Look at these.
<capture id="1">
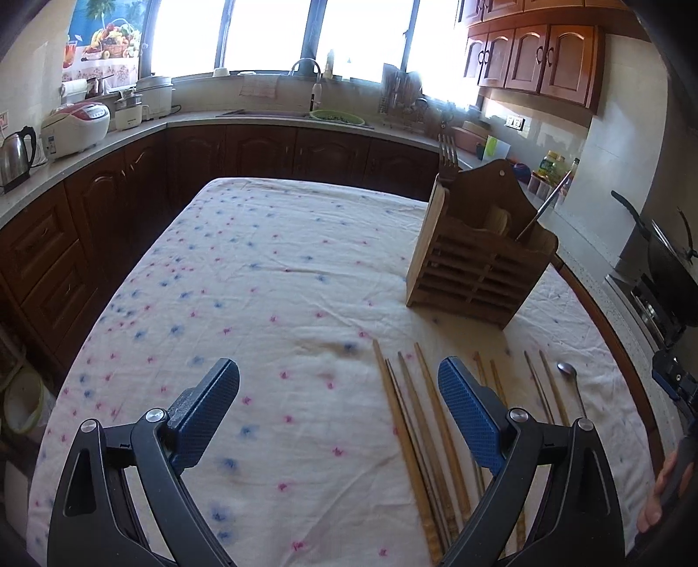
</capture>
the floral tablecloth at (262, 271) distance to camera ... 30.9 cm
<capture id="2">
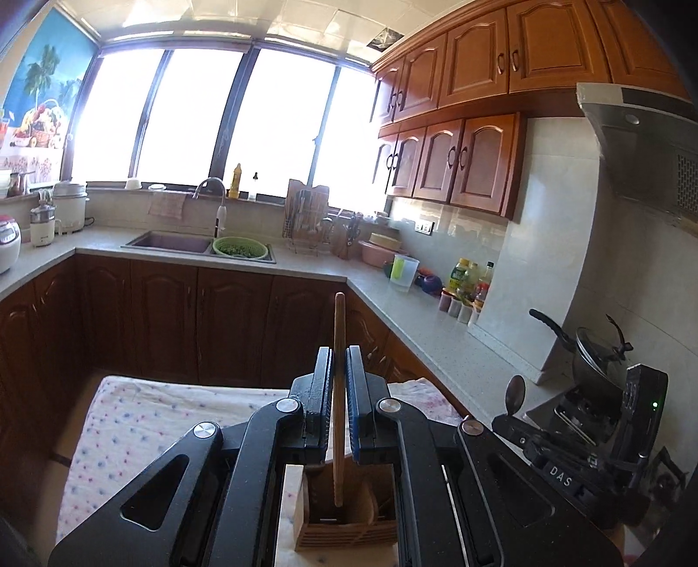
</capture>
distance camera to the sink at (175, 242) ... 135.8 cm
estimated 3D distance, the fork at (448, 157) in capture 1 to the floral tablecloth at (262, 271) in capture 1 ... 25.0 cm
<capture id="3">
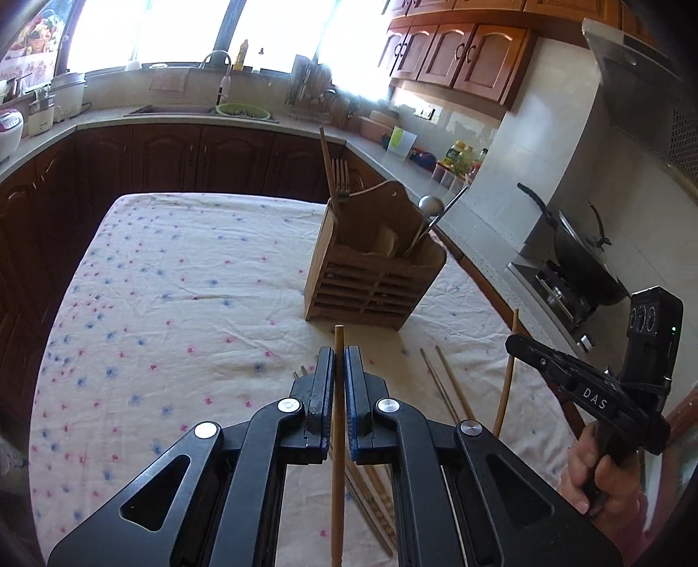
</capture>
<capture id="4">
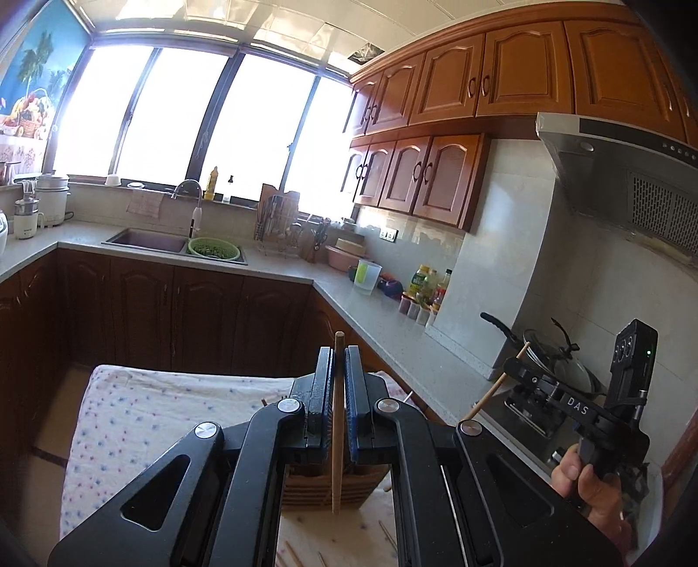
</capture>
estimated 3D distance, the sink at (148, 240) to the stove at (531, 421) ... 196.2 cm
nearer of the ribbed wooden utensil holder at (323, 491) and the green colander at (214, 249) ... the ribbed wooden utensil holder
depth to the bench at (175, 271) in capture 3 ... 32.9 cm
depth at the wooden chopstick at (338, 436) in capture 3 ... 11.0 cm
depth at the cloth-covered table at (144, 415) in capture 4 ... 37.0 cm
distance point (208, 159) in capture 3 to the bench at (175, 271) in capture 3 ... 102.4 cm
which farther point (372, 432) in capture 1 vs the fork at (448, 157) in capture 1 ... the fork at (448, 157) in capture 1
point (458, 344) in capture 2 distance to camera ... 82.8 cm
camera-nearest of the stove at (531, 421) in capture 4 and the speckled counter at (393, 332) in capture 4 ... the stove
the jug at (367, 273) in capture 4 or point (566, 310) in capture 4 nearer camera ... point (566, 310) in capture 4
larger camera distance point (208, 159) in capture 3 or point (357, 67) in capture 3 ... point (357, 67) in capture 3
